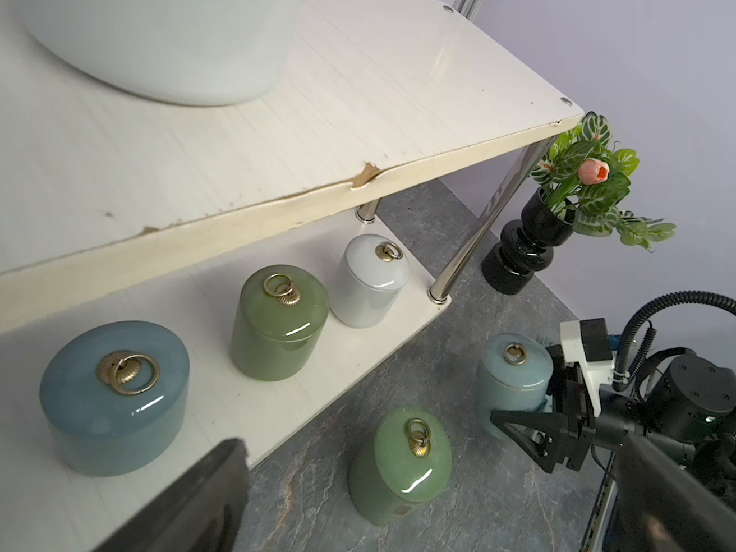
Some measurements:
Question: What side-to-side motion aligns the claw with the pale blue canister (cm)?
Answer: 9.2 right

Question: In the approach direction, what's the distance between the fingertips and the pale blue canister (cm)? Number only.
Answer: 22.7

